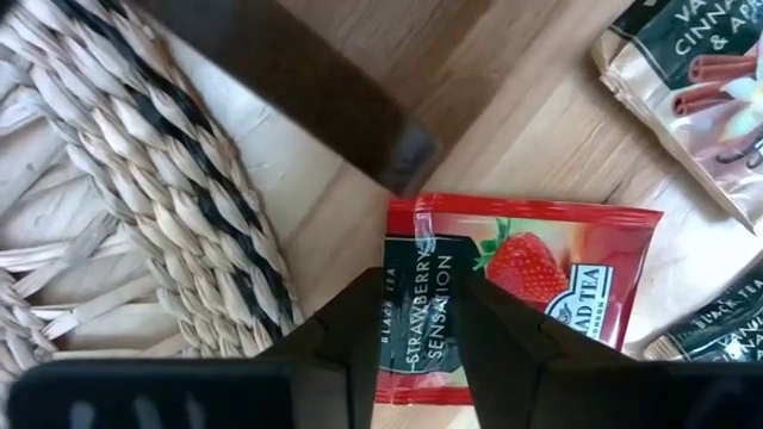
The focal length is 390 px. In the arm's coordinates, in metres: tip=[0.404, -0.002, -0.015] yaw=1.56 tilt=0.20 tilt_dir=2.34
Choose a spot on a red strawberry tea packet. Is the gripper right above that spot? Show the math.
Red strawberry tea packet: pixel (525, 265)
Going straight down, the gripper lands at: (419, 285)
Error right in the picture: about 0.026 m
Error up in the picture: about 0.008 m
Picture right, in the arm's axes = (cos(yaw), sin(yaw)) = (cos(1.56), sin(1.56)) = (0.011, 1.000)
Picture up, in the arm's axes = (-sin(yaw), cos(yaw)) = (-1.000, 0.011)
Move = error right * picture right + error up * picture up = 0.026 * (0.011, 1.000) + 0.008 * (-1.000, 0.011) = (-0.008, 0.026) m
Target = tip + move = (0.404, -0.002) + (-0.008, 0.026) = (0.396, 0.024) m
Distance to move = sqrt((-0.008)^2 + 0.026^2) = 0.027 m
Lined up (within 0.02 m)? 0.027 >= 0.02, so no
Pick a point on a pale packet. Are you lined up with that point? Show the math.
Pale packet: pixel (699, 88)
Going straight down, the gripper lands at: (419, 285)
Error right in the picture: about 0.062 m
Error up in the picture: about 0.053 m
Picture right, in the arm's axes = (cos(yaw), sin(yaw)) = (cos(1.56), sin(1.56)) = (0.011, 1.000)
Picture up, in the arm's axes = (-sin(yaw), cos(yaw)) = (-1.000, 0.011)
Move = error right * picture right + error up * picture up = 0.062 * (0.011, 1.000) + 0.053 * (-1.000, 0.011) = (-0.052, 0.063) m
Target = tip + move = (0.404, -0.002) + (-0.052, 0.063) = (0.352, 0.061) m
Distance to move = sqrt((-0.052)^2 + 0.063^2) = 0.082 m
Lined up (within 0.02 m)? 0.082 >= 0.02, so no
